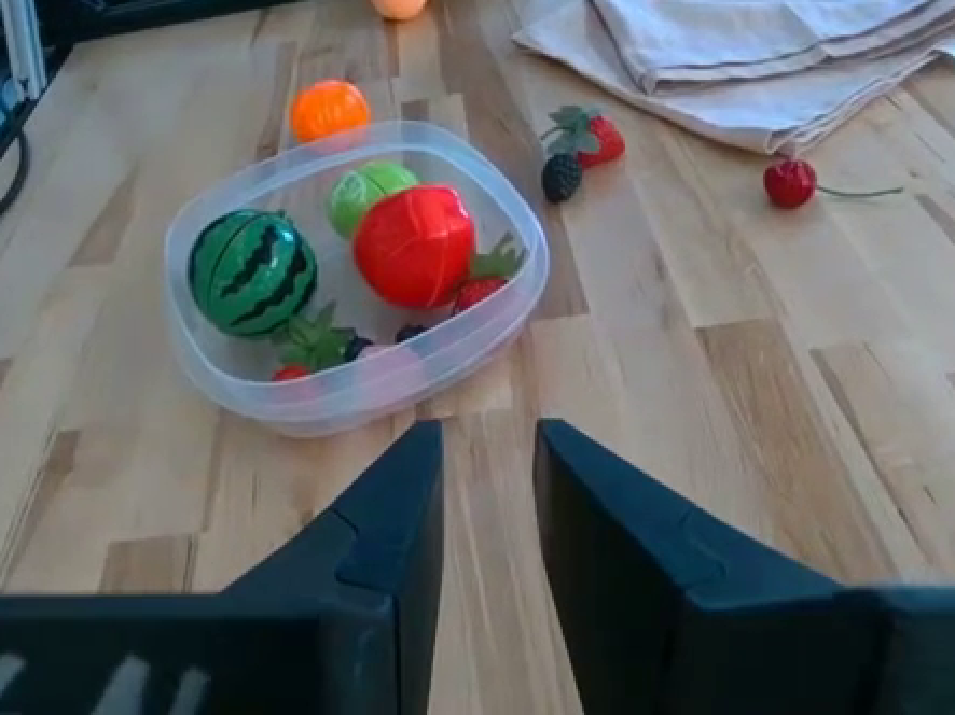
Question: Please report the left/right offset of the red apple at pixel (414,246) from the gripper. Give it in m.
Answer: 0.019 m left

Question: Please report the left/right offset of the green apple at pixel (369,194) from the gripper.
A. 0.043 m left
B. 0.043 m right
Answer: A

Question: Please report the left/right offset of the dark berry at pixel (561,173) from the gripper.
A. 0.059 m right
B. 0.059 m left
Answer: A

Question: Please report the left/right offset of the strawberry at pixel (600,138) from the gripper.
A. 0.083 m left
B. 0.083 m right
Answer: B

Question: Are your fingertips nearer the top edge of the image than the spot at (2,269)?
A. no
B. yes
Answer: A

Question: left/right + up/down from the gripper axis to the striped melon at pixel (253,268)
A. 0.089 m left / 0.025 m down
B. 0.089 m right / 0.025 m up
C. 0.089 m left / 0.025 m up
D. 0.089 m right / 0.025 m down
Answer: A

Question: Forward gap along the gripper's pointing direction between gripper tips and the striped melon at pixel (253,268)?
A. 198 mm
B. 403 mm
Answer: A

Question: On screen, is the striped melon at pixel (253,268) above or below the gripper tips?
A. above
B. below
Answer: A

